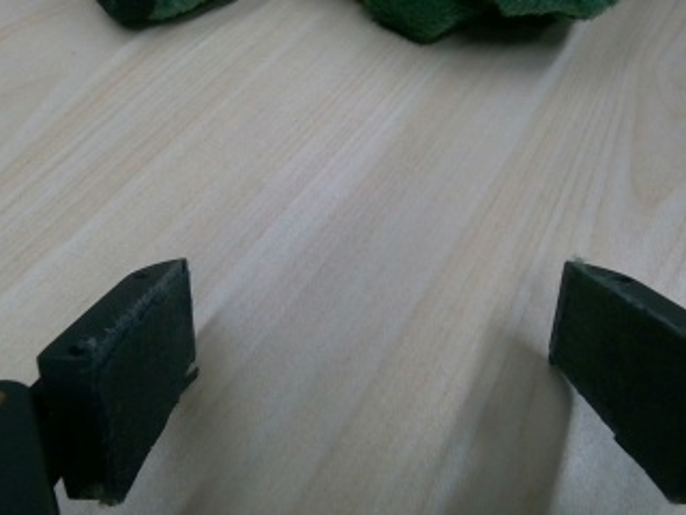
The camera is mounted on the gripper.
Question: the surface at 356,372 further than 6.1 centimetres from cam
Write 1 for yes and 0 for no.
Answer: 1

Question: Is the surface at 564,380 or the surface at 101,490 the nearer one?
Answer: surface at 101,490

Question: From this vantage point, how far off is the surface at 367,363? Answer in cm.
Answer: 10.3

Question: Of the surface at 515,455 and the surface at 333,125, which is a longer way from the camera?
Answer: surface at 333,125

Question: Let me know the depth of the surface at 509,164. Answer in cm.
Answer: 13.1

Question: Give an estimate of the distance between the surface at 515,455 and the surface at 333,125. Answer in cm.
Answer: 9.7

